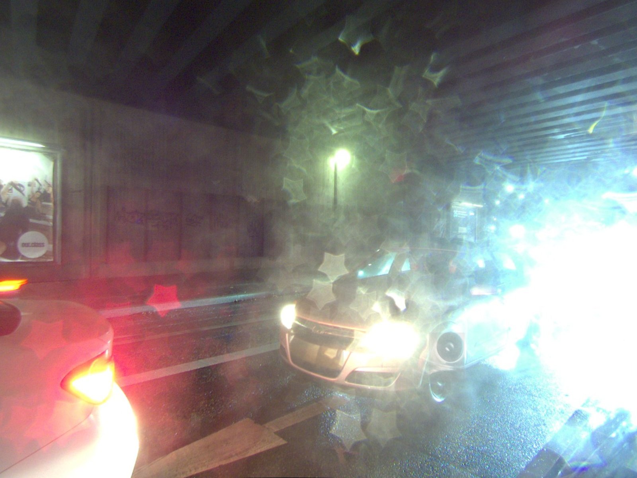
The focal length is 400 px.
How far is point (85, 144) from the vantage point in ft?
31.8

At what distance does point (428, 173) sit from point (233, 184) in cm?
1318

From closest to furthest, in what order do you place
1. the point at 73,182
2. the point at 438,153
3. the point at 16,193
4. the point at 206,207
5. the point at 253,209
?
the point at 16,193 < the point at 73,182 < the point at 206,207 < the point at 253,209 < the point at 438,153

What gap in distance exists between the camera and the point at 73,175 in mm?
9503

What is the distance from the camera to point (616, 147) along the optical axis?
59.2 ft

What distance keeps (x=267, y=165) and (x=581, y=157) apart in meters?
16.0

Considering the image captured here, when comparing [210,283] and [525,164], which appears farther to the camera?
[525,164]

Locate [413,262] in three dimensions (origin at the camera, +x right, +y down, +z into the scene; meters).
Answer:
(1.25, 0.30, 5.33)

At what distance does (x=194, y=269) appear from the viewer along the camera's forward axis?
1203 centimetres

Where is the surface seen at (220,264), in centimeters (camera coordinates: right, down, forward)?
(-320, 81, 1273)

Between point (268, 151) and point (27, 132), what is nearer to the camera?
point (27, 132)

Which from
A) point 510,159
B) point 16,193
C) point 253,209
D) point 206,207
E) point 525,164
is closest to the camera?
point 16,193

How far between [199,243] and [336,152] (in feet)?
24.1

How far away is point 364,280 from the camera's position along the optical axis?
4.87 m

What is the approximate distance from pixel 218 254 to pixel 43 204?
512 centimetres

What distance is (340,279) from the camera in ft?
16.1

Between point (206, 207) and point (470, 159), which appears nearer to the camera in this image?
point (206, 207)

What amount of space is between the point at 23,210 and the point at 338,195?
1120 centimetres

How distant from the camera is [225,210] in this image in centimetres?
1282

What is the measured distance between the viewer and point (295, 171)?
49.3ft

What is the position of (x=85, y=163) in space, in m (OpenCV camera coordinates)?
(-5.98, -1.85, 9.69)

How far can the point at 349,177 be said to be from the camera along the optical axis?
57.1ft

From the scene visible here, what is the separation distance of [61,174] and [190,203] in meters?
3.59
